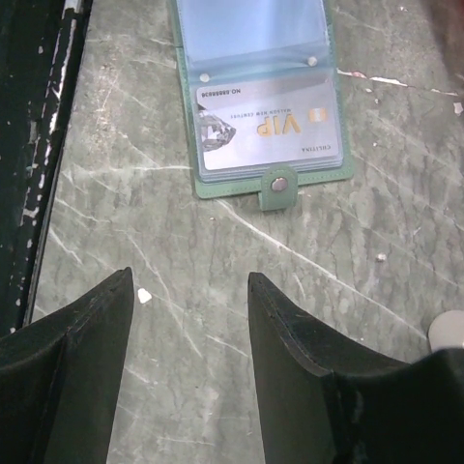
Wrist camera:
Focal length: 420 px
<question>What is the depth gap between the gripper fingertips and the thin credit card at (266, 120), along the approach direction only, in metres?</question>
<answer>Roughly 0.145 m.</answer>
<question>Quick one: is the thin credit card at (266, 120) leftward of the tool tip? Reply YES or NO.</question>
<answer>NO</answer>
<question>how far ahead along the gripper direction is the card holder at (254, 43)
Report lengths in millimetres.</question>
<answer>Approx. 183 mm.</answer>
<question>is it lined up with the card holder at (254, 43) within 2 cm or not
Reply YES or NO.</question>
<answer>NO</answer>
